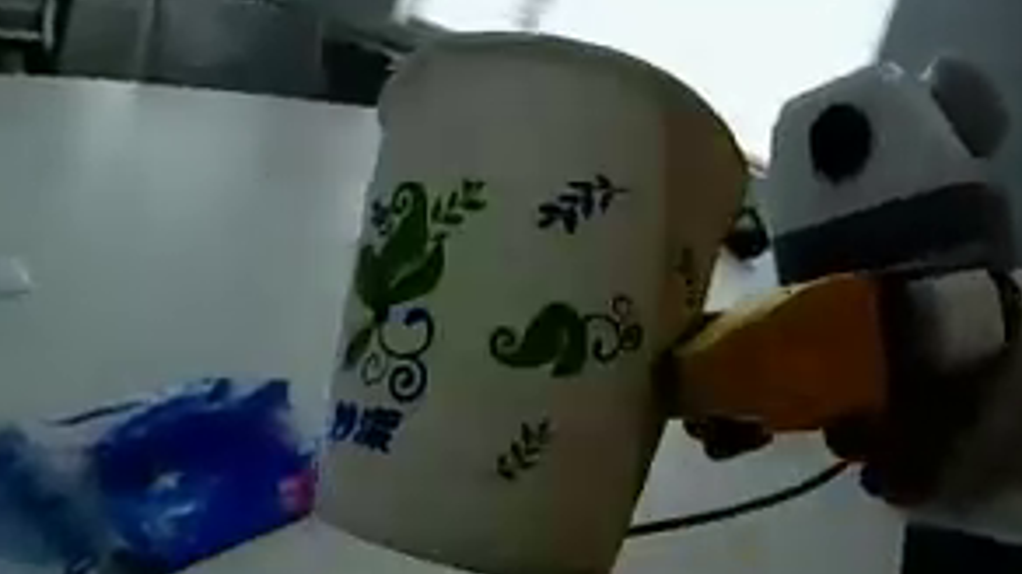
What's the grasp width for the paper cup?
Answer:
roughly 5.3 cm
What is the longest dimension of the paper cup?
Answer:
roughly 8.3 cm
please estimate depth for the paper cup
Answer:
roughly 11.1 cm
